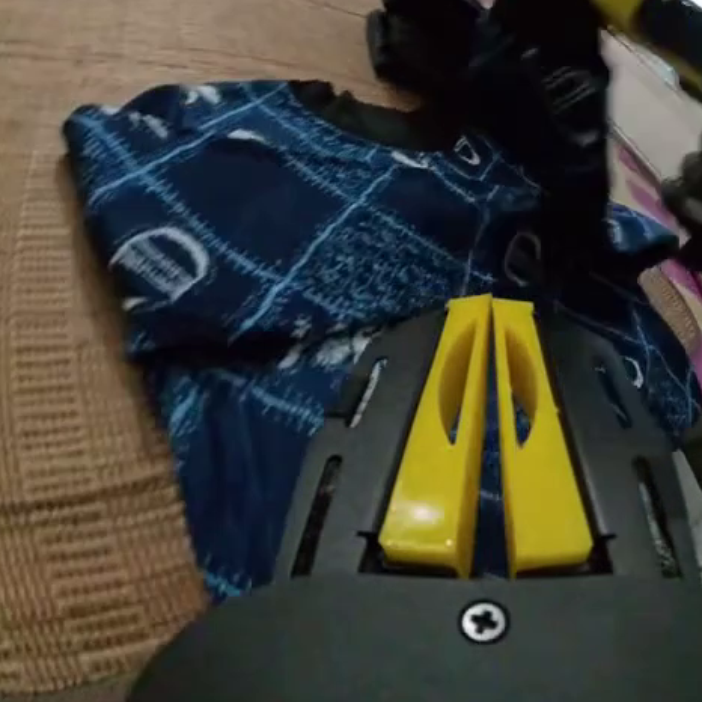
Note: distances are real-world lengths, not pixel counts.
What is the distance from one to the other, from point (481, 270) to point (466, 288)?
3.7cm

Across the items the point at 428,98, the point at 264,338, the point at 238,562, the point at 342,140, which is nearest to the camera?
the point at 238,562

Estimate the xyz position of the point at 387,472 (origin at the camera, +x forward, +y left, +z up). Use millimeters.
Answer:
(78, -6, -22)

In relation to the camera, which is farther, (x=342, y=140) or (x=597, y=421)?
(x=342, y=140)

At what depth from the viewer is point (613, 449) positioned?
0.07 m

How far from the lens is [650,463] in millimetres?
63

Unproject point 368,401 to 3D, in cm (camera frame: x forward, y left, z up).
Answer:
(9.2, -0.3, -1.1)

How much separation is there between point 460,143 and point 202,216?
377 mm

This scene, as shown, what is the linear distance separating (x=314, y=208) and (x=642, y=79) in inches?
57.20

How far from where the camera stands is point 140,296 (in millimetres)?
240

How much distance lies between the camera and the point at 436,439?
82 millimetres

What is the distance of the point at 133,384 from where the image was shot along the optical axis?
234 millimetres

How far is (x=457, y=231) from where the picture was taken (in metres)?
0.39

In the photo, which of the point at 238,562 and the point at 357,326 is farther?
the point at 357,326

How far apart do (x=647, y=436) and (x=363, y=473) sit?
0.180 feet

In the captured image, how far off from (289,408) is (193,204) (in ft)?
0.51

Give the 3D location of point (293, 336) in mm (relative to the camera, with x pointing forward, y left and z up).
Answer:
(269, 36, 8)

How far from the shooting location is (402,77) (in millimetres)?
544

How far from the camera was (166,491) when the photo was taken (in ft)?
0.70

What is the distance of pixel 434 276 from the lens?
35.0 cm

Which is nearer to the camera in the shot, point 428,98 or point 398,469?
point 398,469

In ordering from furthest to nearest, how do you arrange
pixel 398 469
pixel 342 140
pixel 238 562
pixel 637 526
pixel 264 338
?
pixel 342 140
pixel 264 338
pixel 238 562
pixel 398 469
pixel 637 526

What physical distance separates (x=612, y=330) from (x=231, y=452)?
1.315 feet
